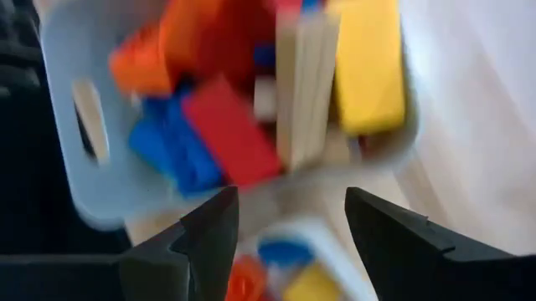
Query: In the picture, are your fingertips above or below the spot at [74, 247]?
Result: above
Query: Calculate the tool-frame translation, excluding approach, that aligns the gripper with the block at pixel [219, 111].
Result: left by 0.039 meters / up by 0.025 meters
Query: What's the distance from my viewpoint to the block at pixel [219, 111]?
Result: about 0.143 meters
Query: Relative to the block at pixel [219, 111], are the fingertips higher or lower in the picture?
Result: lower
